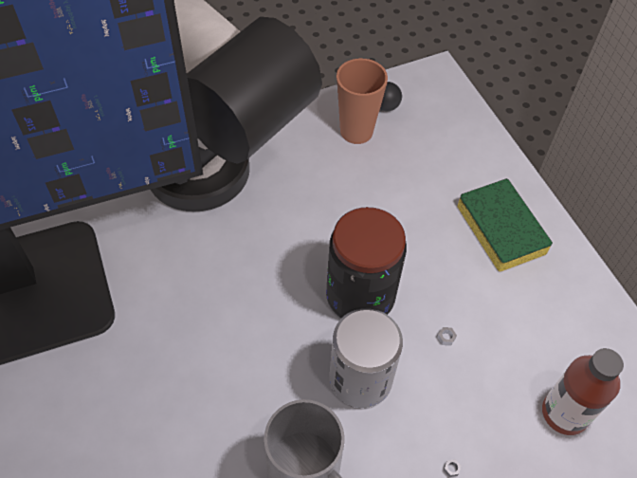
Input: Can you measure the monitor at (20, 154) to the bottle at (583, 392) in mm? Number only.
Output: 610
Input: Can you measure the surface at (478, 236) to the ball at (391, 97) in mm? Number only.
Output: 242
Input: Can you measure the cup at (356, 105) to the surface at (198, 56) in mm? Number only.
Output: 262
